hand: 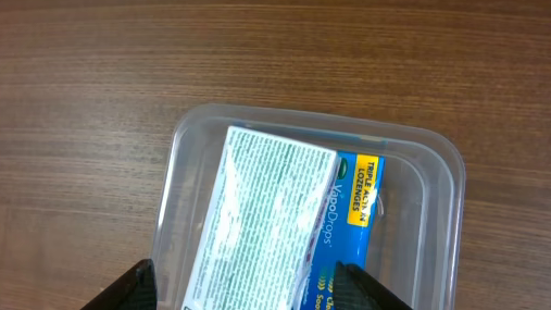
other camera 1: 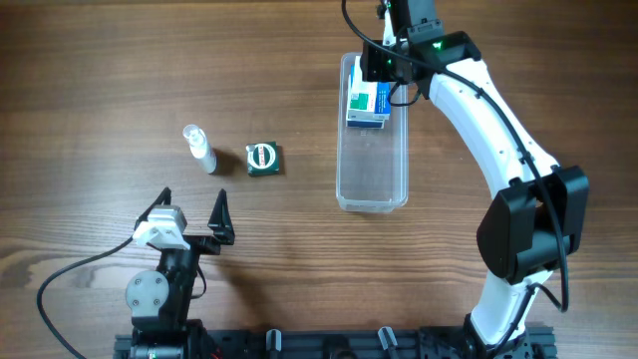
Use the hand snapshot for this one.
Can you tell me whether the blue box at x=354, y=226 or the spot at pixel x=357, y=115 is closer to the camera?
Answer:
The blue box at x=354, y=226
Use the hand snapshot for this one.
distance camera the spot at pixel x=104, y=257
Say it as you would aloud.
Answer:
Twenty-seven centimetres
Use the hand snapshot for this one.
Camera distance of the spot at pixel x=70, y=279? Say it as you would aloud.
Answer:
Twenty-eight centimetres
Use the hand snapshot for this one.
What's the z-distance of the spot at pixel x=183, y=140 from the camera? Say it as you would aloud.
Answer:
Eighteen centimetres
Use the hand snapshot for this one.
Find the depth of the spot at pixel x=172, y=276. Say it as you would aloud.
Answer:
Twenty-six centimetres
